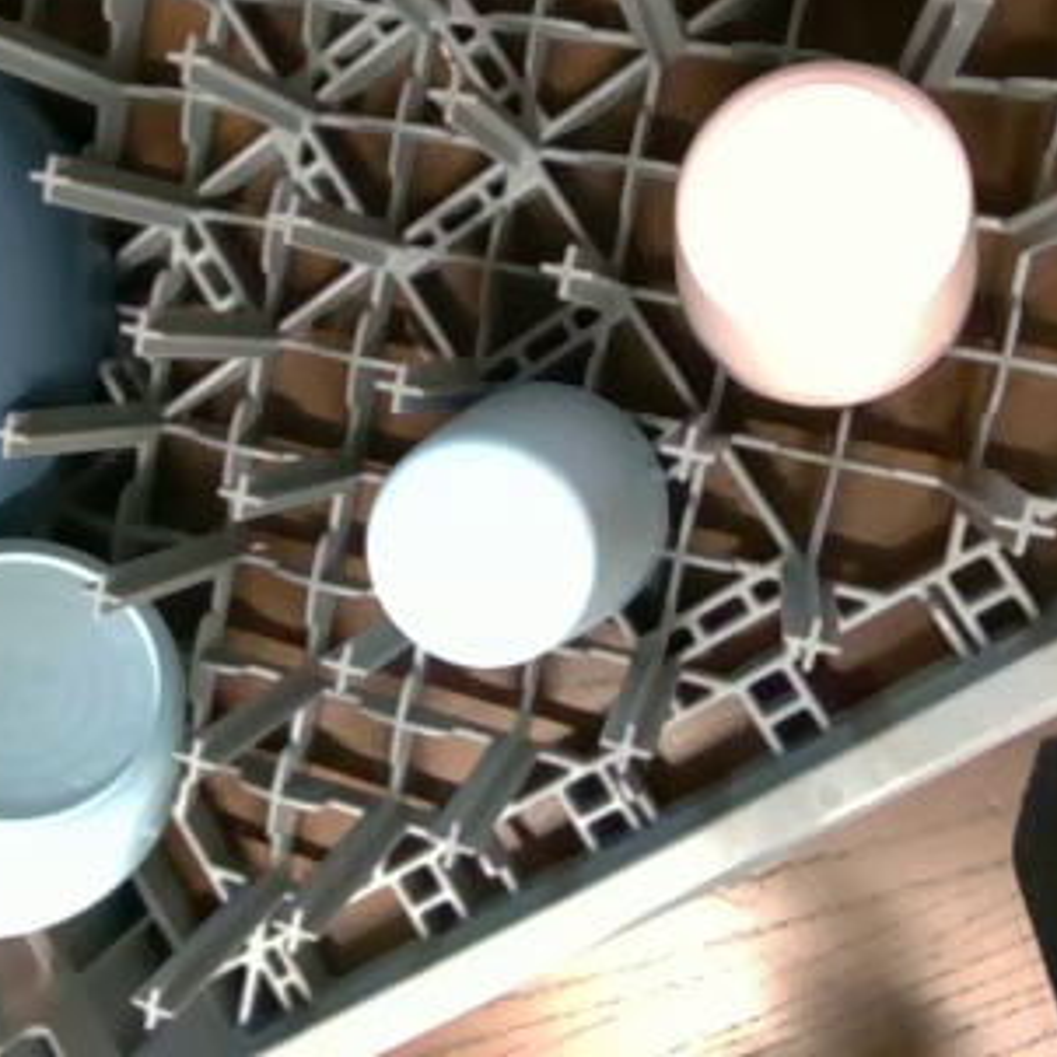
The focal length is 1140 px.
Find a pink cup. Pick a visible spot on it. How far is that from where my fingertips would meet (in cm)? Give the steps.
Where the fingertips would meet: at (438, 838), depth ≈ 9.5 cm
Pink cup: at (827, 250), depth ≈ 22.9 cm
Ahead = object depth − fingertip depth = 22.9 − 9.5 = 13.4 cm
Right of the fingertips ≈ 7.8 cm
Down from the fingertips ≈ -6.9 cm
Distance = √(ahead² + right² + down²) = √(13.4² + 7.8² + (-6.9)²) = 17.0 cm
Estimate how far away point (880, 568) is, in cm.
34.2
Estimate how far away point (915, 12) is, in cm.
32.9
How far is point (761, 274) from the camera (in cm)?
23.3
